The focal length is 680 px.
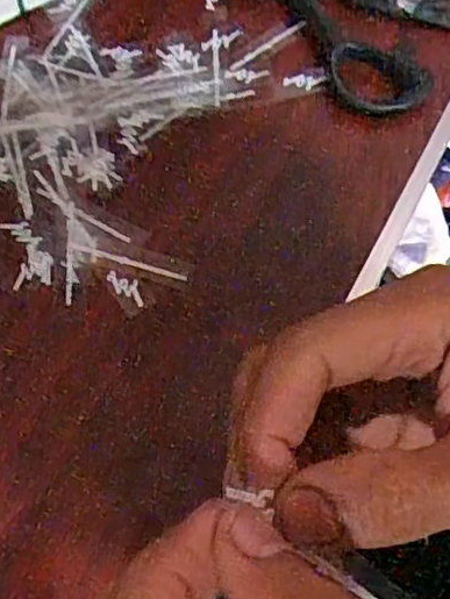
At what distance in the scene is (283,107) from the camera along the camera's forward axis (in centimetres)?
36.7

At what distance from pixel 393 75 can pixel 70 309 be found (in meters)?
0.200

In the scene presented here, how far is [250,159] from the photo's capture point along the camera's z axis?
0.354 metres

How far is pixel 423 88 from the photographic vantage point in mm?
355

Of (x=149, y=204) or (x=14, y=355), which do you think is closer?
(x=14, y=355)

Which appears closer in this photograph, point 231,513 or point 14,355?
point 231,513

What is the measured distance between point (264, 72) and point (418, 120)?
0.085 m

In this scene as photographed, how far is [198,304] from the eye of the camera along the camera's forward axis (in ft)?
1.021

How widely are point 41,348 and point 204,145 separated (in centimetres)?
13.5

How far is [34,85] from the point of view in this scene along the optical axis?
374 mm

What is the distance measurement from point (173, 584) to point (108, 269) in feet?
0.664

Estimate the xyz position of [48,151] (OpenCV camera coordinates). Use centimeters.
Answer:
(-9.0, -7.4, 35.2)

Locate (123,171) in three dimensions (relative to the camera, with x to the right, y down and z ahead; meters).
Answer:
(-0.051, -0.064, 0.350)

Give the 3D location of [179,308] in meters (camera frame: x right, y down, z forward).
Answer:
(-0.021, 0.004, 0.310)

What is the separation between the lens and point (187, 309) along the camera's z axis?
0.310 metres

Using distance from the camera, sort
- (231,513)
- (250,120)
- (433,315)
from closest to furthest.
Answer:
(231,513) < (433,315) < (250,120)

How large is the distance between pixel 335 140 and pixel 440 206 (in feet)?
2.188

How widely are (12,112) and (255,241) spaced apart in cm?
15.0

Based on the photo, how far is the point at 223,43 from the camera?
1.255 feet

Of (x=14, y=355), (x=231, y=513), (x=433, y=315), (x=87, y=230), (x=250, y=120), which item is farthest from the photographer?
(x=250, y=120)

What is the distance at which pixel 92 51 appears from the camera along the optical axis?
38.5 cm

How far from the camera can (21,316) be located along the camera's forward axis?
31.0 centimetres

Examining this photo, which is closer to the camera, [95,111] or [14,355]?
[14,355]
